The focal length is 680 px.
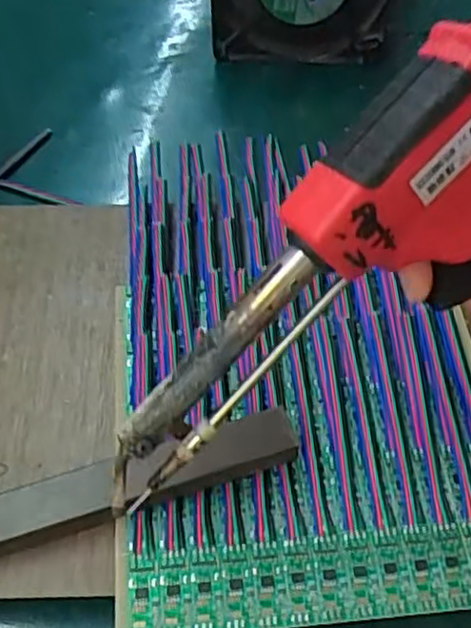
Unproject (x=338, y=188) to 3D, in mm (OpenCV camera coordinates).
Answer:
(30, -37, 199)

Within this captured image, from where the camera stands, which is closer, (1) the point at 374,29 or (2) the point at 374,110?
(2) the point at 374,110

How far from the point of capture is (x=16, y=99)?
46.3cm

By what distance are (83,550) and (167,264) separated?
13.8 centimetres

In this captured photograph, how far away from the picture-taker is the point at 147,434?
215 millimetres

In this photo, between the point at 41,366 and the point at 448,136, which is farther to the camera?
the point at 41,366

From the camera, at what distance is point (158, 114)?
0.45m

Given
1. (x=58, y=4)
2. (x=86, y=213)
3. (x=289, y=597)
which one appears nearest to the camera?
(x=289, y=597)

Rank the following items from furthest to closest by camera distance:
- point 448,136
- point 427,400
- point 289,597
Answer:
point 427,400
point 289,597
point 448,136

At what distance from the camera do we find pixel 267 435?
27.1 cm

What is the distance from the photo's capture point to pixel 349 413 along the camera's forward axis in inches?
11.71

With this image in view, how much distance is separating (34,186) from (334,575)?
0.29 meters

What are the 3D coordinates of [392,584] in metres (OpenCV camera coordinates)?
(0.060, 0.104, 0.258)

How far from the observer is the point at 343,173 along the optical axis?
0.20 metres

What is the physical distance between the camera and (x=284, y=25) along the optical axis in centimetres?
46.2

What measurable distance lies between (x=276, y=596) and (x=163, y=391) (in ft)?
0.33

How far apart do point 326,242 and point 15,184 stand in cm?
27.7

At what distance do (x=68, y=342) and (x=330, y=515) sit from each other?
0.472 ft

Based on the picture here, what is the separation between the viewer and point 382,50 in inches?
18.61

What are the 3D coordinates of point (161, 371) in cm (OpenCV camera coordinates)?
(-3.4, 2.6, 31.0)

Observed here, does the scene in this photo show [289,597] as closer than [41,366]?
Yes

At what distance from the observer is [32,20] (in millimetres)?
494

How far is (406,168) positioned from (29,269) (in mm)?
213
